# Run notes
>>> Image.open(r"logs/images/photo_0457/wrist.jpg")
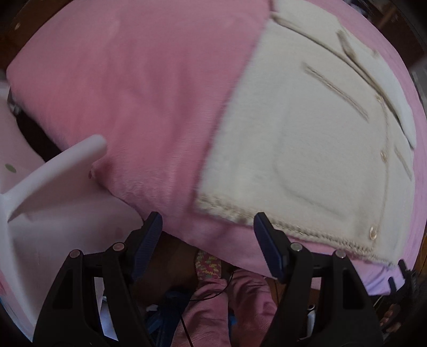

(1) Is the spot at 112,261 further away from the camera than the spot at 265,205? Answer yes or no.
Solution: No.
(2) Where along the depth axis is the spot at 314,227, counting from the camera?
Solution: 17.2 cm.
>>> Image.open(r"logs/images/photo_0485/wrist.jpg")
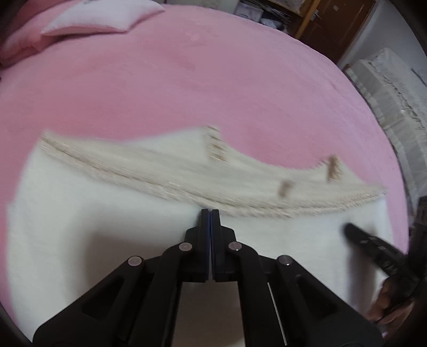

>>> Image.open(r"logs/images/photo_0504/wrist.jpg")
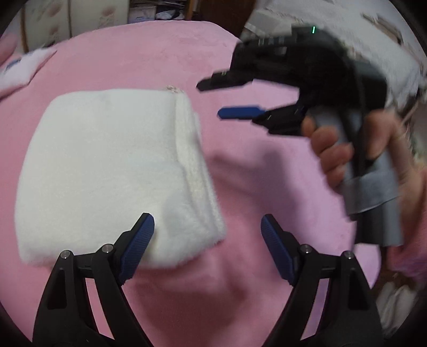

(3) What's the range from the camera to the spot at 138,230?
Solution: 9.1 cm.
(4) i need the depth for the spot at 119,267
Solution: 6.0 cm.
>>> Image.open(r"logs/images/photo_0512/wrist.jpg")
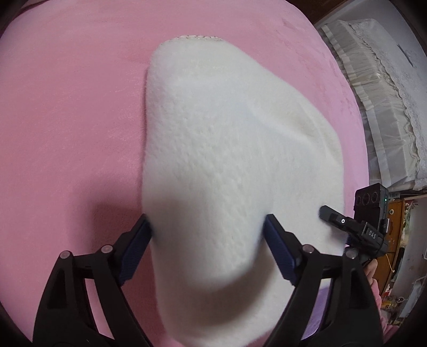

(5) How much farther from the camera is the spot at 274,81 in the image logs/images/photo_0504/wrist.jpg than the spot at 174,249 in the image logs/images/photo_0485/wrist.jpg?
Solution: 4.1 cm.
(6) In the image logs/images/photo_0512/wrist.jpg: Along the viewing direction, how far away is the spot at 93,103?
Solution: 13.6 cm.
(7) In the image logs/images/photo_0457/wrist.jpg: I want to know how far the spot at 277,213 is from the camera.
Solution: 17.8 cm.
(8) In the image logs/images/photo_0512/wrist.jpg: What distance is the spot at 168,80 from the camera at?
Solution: 12.8 cm.
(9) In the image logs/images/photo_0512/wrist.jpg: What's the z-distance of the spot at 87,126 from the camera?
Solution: 13.3 cm.
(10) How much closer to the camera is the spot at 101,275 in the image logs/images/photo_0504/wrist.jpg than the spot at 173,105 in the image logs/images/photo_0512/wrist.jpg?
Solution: 7.5 cm.
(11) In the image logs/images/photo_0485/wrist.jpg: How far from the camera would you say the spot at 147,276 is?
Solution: 6.4 cm.
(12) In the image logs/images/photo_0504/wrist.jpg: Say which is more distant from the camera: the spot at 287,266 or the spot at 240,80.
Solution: The spot at 240,80.
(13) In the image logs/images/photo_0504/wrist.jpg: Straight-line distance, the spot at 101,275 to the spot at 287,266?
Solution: 8.6 cm.
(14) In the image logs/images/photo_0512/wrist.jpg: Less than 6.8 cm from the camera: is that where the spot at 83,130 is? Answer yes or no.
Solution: No.
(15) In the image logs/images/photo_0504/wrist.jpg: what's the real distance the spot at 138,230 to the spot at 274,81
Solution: 15.2 cm.
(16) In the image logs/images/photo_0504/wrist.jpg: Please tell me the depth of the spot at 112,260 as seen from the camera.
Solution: 6.1 cm.
